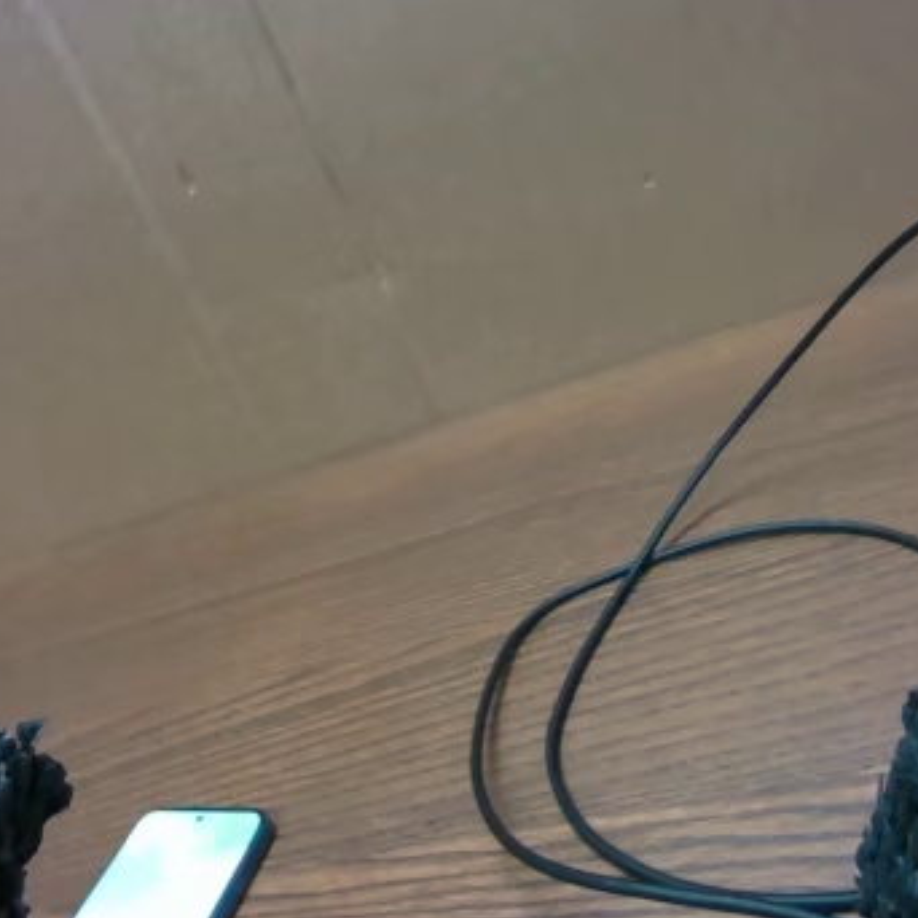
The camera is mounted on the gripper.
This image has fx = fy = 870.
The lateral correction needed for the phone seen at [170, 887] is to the left.
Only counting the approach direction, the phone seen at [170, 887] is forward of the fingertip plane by 0.168 meters.
